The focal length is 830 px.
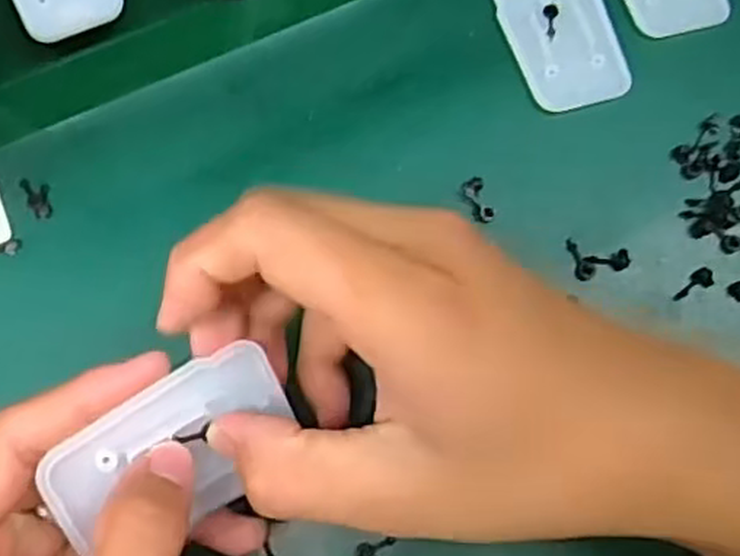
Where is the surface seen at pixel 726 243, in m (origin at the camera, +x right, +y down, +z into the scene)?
(0.143, -0.015, 0.342)

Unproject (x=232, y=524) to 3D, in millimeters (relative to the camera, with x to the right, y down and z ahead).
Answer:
(-40, 71, 249)

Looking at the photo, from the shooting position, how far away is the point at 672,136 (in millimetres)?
350

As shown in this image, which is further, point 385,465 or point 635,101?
point 635,101

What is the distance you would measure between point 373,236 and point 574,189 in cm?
16.8

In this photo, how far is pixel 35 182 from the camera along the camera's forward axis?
0.34 metres

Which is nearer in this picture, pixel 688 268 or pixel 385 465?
pixel 385 465

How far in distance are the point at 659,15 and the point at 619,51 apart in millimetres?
26

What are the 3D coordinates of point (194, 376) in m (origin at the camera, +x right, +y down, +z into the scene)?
(-0.049, 0.027, 0.234)

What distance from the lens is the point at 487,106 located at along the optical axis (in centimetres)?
34.6

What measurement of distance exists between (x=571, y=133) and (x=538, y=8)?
0.06 metres

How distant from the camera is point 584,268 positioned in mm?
336

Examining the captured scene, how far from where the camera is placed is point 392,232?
0.665ft

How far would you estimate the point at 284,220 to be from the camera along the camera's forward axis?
19.7cm

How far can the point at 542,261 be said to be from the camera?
33.8 cm

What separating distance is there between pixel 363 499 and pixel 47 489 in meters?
0.08

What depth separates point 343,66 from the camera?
1.142ft

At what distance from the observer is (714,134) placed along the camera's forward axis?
1.149ft

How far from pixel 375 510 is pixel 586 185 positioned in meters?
0.18

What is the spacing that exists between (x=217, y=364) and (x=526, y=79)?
193 mm
